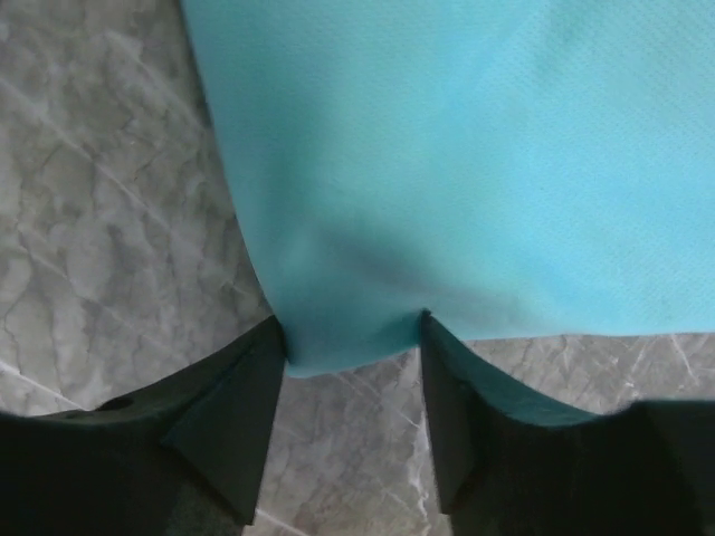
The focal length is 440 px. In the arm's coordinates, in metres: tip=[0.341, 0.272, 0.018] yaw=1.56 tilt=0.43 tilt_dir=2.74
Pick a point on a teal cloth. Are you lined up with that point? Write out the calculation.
Teal cloth: at (495, 166)
Where the gripper would land: (350, 320)
Gap right in the picture ≈ 0.043 m
Gap up in the picture ≈ 0.051 m
Picture right, in the arm's axes = (cos(yaw), sin(yaw)) = (cos(1.56), sin(1.56)) = (0.011, 1.000)
Picture up, in the arm's axes = (-sin(yaw), cos(yaw)) = (-1.000, 0.011)
Move = gap right × picture right + gap up × picture up = 0.043 × (0.011, 1.000) + 0.051 × (-1.000, 0.011) = (-0.051, 0.044) m
Goal = tip + move = (0.341, 0.272) + (-0.051, 0.044) = (0.290, 0.316) m
Distance to move = √((-0.051)² + 0.044²) = 0.067 m
Lined up (within 0.02 m)? 0.067 ≥ 0.02, so no
